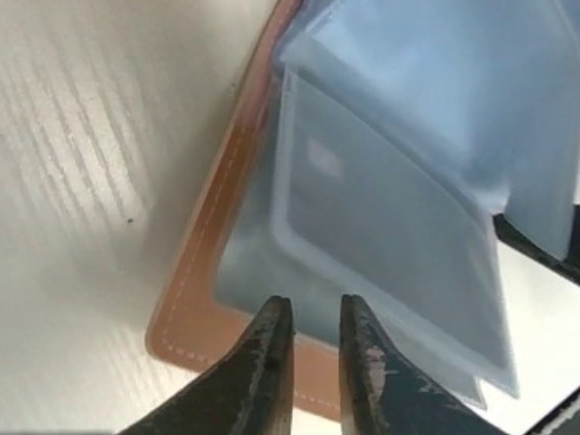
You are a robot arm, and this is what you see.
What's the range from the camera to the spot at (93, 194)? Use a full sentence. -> Looking through the camera, the spot at (93, 194) is about 16.2 cm away.
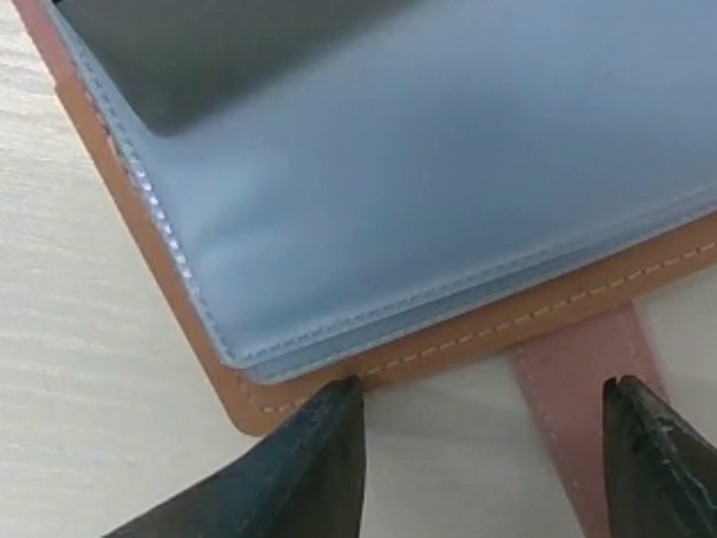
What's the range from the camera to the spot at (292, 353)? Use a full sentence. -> Looking through the camera, the spot at (292, 353) is about 14.0 cm away.
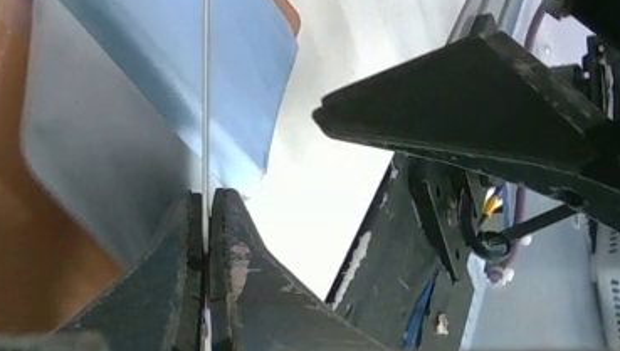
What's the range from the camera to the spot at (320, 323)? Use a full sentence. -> Looking through the camera, the spot at (320, 323) is about 8.3 cm away.
